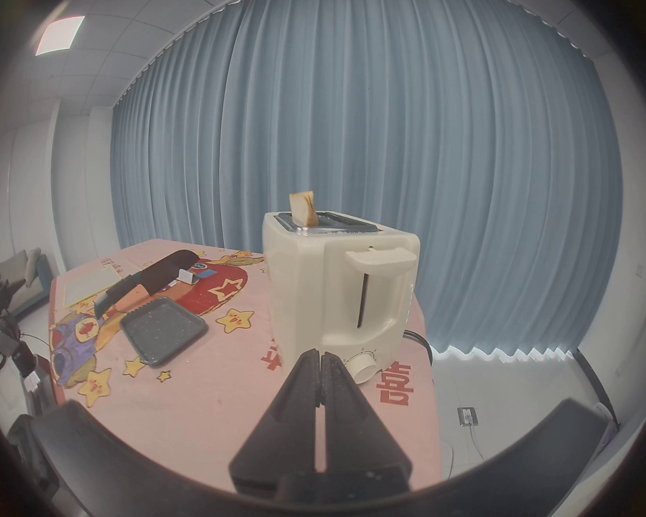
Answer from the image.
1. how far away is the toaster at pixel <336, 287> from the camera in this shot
12.2 cm
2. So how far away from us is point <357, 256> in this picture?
11.3 cm
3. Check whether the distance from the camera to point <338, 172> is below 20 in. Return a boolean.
false
